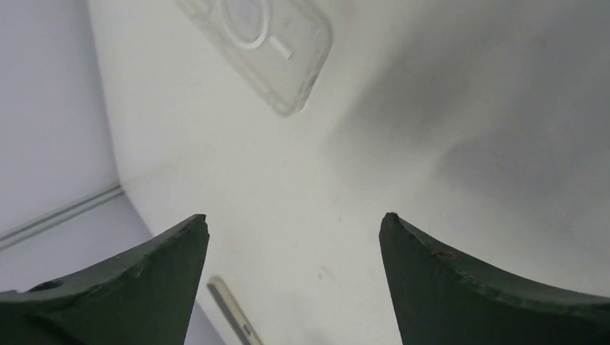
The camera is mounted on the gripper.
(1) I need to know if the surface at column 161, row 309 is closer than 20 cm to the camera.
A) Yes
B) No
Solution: A
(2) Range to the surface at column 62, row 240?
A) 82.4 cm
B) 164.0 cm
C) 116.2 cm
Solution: A
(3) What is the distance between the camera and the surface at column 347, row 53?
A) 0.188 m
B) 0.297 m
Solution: A
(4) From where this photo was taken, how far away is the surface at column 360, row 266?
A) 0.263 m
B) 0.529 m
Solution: A
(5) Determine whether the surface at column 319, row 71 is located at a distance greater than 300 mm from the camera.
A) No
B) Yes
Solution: A
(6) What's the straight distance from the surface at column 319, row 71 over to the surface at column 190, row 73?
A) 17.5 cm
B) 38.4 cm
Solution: A
